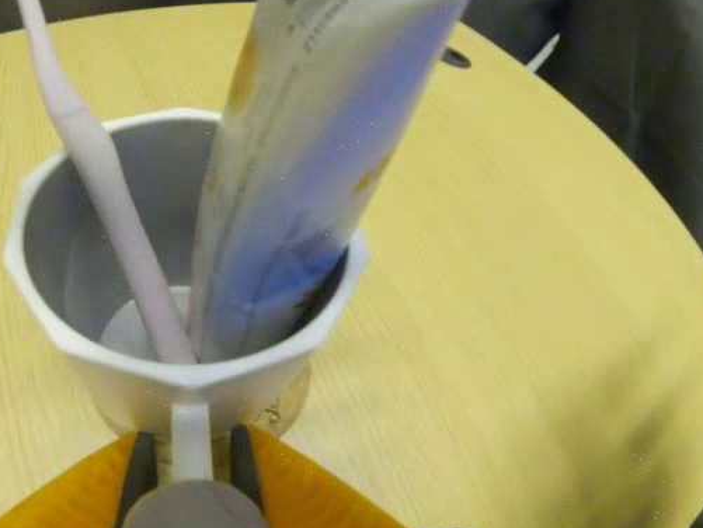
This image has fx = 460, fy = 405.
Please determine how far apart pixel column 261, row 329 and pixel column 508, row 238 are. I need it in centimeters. Around 21.4 centimeters.
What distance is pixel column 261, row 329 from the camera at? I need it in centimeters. Approximately 11.5 centimeters.
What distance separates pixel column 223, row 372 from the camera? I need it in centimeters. 8.4 centimeters, roughly.
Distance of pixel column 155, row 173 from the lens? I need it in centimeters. Maybe 12.7 centimeters.
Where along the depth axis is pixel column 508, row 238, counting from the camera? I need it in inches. The camera is 11.1 inches from pixel column 508, row 238.
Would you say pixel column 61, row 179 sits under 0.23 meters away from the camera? yes
